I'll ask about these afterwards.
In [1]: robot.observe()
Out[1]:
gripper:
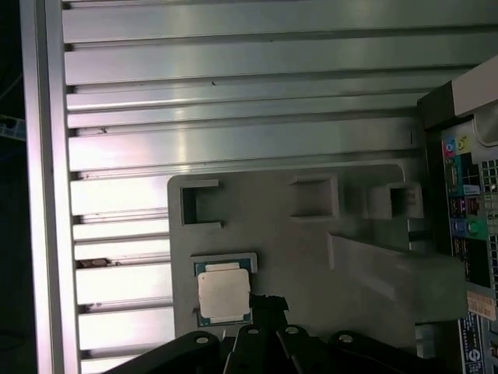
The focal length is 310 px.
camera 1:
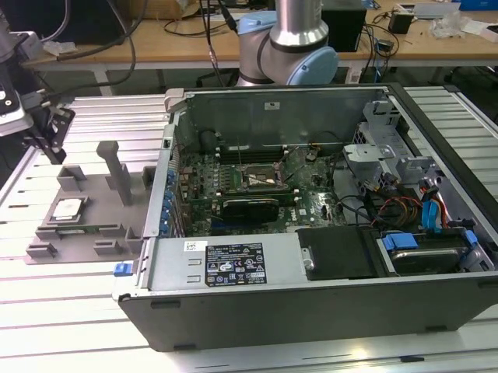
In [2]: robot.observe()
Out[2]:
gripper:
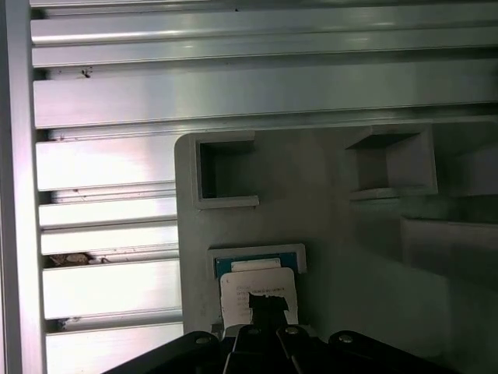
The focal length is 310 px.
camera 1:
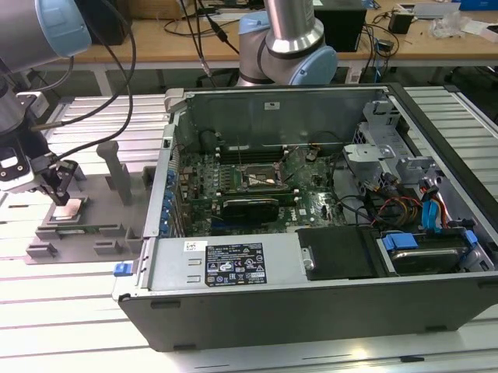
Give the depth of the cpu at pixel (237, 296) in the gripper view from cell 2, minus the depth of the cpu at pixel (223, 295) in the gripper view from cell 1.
-8.3 cm
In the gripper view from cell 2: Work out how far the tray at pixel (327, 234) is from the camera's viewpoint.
19.3 cm
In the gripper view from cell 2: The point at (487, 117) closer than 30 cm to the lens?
Yes
